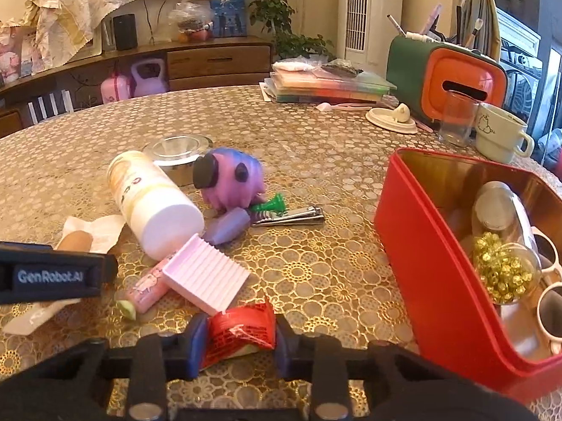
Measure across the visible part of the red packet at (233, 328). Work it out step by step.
Physical span ≈ 1.9 cm
Endpoints: (228, 309), (240, 351)
Apparent span = √((240 − 228)² + (351 − 309)²) = 44 px
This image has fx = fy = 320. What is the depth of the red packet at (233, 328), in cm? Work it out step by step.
Distance from the camera = focal length × physical span / apparent span = 320 × 1.9 / 44 = 13.8 cm
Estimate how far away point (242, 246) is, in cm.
22.5
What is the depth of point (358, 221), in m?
0.246
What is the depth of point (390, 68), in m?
0.457
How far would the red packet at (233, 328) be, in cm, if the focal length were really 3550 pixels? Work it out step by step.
Distance from the camera = focal length × physical span / apparent span = 3550 × 1.9 / 44 = 153.3 cm
